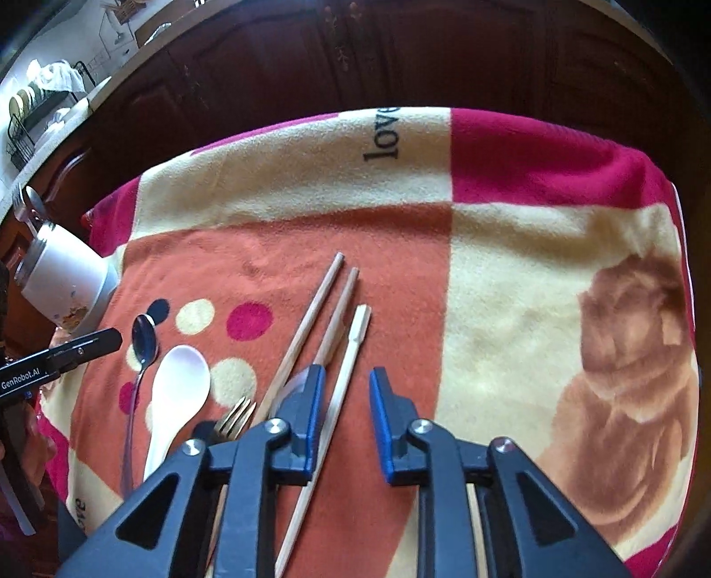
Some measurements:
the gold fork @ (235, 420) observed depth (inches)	6
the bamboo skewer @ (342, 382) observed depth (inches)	5
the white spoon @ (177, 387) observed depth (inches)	6
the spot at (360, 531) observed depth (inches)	4
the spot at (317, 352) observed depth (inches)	6
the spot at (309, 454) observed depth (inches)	3
